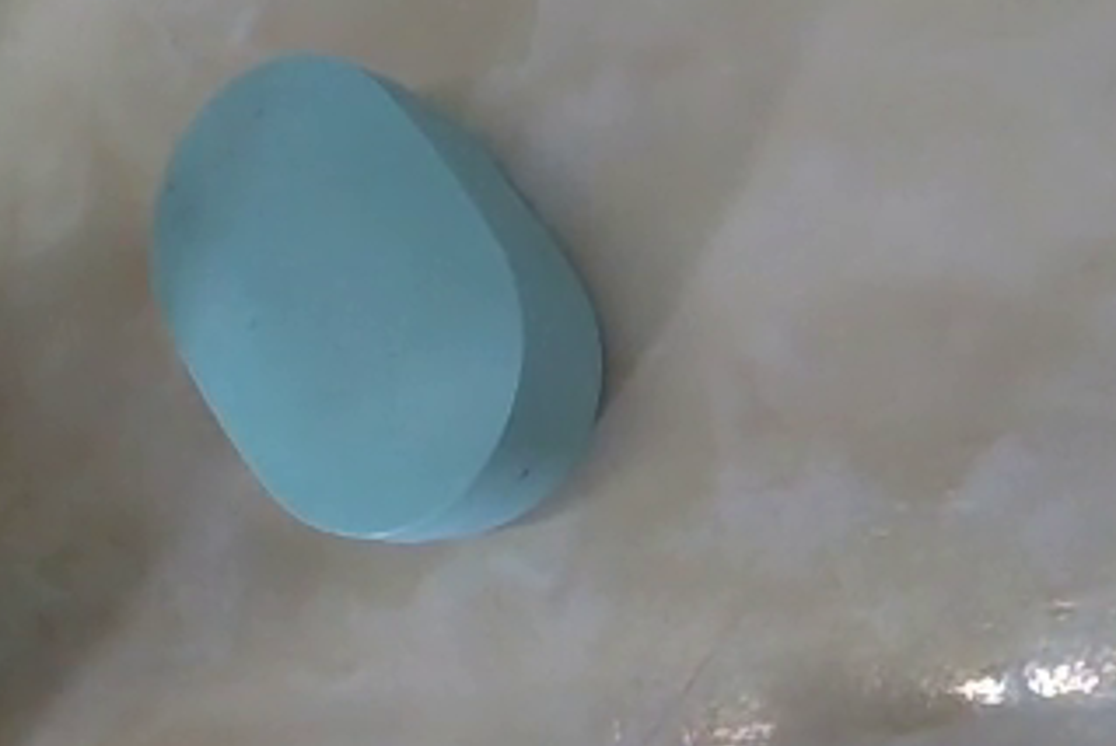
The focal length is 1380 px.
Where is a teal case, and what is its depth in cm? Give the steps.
Location: (379, 299)
Endpoints: (227, 89), (514, 521)
Apparent span = sqrt((514 - 227)^2 + (521 - 89)^2) = 519 px
Actual span: about 6.0 cm
Depth = focal length * actual span / apparent span = 1380 * 6.0 / 519 = 16.0 cm
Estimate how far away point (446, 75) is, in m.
0.176
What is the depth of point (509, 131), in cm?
17.0
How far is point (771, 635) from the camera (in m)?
0.150
